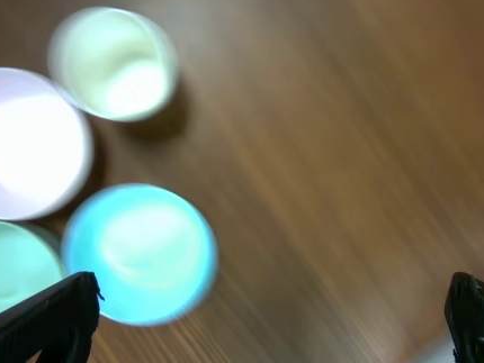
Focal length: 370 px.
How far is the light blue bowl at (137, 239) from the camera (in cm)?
35.8
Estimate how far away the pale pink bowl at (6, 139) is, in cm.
32.1
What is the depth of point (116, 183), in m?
0.342
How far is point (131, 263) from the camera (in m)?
0.347
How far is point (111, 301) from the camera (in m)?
0.340
